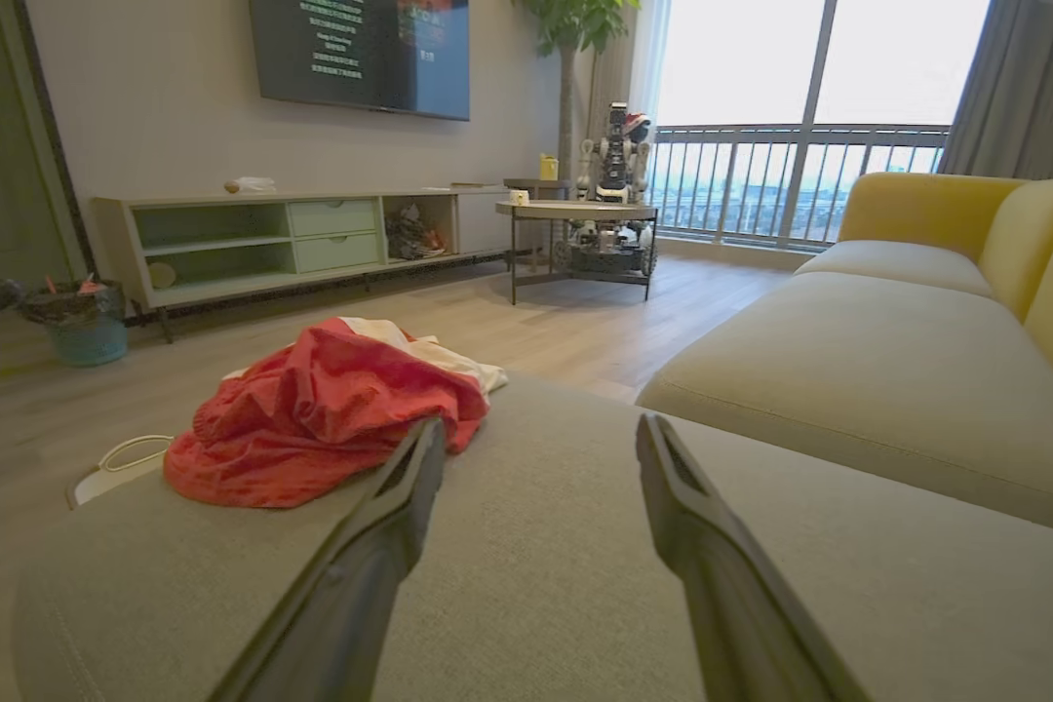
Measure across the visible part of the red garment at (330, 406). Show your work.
Actual span ≈ 24.7 cm
Opposite edges: (164, 462), (443, 369)
Span in the image = √((443 - 164)² + (462 - 369)²) = 294 px
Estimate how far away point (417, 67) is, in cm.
258.0
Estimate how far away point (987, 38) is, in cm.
248.7
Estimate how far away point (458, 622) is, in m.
0.27
